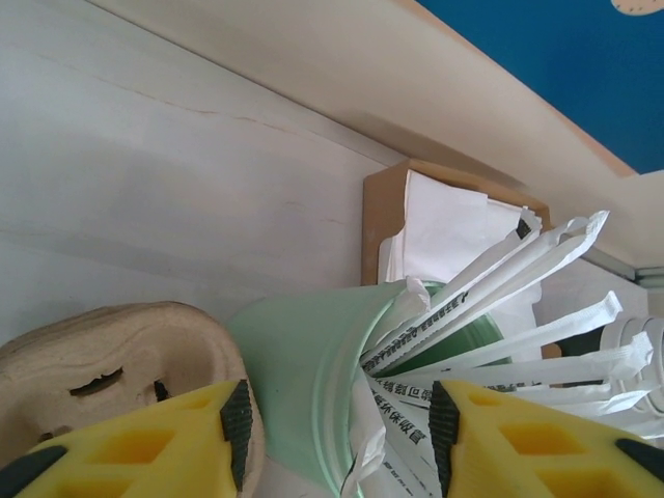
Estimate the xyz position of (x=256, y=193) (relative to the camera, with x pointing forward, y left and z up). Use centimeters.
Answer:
(30.8, 5.7, 4.1)

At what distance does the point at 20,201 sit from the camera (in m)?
0.225

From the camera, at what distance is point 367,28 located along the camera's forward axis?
26.8cm

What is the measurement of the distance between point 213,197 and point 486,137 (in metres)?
0.251

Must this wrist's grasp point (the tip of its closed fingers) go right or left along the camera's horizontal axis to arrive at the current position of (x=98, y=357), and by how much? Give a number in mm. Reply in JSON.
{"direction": "left", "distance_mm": 89}

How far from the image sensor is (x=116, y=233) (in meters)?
0.249

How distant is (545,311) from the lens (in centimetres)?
50.4

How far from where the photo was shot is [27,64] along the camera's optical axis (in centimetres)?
23.6

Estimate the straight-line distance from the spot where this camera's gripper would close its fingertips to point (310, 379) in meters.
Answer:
0.074

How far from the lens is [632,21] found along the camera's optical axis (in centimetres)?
23.8

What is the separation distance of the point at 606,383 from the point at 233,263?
225mm

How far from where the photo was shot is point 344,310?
174mm

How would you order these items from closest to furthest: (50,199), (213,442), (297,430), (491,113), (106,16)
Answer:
(213,442), (297,430), (50,199), (106,16), (491,113)

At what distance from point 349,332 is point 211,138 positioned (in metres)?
0.199

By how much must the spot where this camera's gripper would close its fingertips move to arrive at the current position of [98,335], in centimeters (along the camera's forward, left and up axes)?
(5.7, 8.9, 0.2)

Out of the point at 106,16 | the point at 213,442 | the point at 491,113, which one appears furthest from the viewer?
the point at 491,113

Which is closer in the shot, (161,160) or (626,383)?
(626,383)

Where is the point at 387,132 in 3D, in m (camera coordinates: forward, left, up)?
(0.387, -0.052, 0.110)

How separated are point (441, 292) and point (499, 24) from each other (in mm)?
185

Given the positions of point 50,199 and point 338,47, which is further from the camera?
point 338,47

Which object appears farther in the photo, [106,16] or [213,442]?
[106,16]

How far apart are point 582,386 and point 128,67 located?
317 millimetres

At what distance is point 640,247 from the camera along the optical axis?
23.94 inches

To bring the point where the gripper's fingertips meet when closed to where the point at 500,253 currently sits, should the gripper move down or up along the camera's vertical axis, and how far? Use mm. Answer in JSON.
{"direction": "up", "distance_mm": 33}

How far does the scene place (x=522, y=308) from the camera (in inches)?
15.89

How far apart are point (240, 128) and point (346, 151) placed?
0.321ft

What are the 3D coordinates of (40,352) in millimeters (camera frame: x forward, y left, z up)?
(141, 102, -36)
